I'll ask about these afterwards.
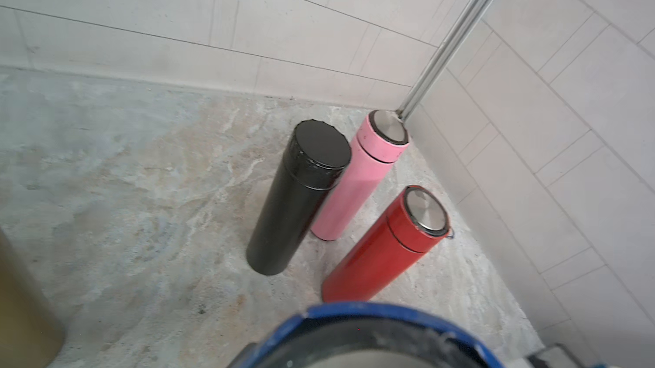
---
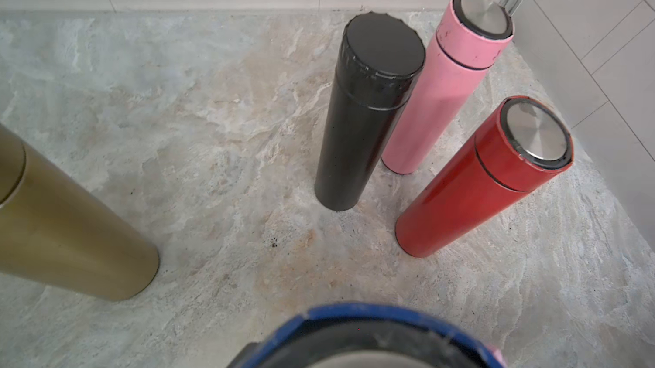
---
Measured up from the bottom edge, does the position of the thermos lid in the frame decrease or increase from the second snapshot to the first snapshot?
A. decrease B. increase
A. decrease

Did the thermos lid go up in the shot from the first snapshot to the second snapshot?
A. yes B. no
A. yes

